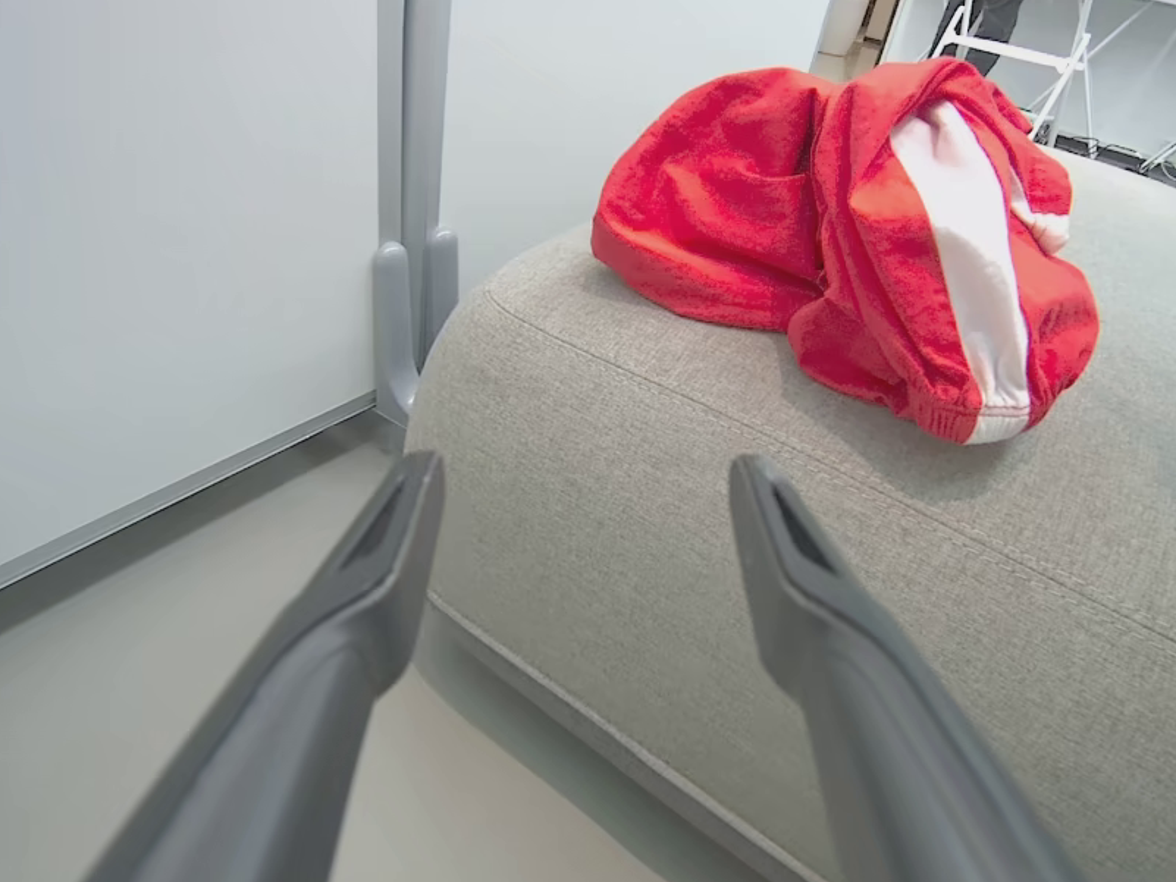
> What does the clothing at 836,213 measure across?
Approx. 14.4 centimeters.
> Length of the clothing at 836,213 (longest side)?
Approx. 22.5 centimeters.
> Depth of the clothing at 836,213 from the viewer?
Approx. 29.6 centimeters.
